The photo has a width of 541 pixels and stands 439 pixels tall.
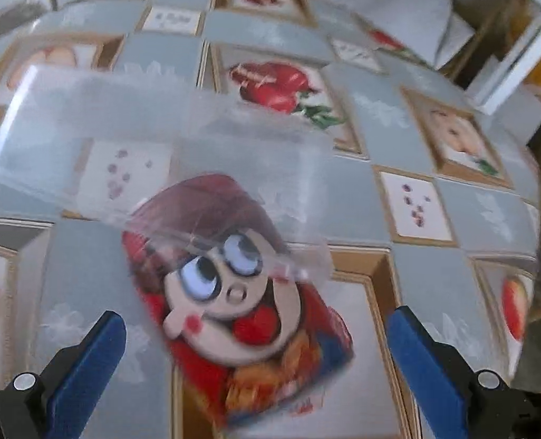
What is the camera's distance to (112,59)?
0.763 feet

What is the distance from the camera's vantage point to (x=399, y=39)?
99.5 cm

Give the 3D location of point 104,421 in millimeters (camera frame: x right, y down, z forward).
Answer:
(-77, 95, 116)

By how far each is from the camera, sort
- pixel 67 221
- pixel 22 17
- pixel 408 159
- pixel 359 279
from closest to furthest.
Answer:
pixel 67 221 < pixel 359 279 < pixel 408 159 < pixel 22 17

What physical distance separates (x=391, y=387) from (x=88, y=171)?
0.727ft

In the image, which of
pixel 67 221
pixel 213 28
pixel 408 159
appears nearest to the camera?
pixel 67 221

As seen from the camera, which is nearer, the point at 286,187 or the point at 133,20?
the point at 286,187

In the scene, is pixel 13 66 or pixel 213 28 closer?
pixel 13 66

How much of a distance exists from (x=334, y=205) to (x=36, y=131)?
0.216m

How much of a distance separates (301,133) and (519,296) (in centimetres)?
23.3

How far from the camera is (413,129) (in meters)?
0.285

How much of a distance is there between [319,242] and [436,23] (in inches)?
47.31

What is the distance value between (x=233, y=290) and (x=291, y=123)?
0.172m

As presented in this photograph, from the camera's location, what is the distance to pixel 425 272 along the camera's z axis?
20.3 cm

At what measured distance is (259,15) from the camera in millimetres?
329

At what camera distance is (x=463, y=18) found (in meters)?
0.972

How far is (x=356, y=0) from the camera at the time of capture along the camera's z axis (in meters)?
0.898

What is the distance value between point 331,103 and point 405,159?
8.0 cm

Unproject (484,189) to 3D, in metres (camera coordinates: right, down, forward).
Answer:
(0.214, -0.031, 0.272)

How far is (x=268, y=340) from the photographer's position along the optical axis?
95 millimetres

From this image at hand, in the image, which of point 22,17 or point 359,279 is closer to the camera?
point 359,279

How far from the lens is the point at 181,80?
9.32 inches

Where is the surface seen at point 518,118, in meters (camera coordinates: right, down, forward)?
(1.107, -0.449, 1.082)
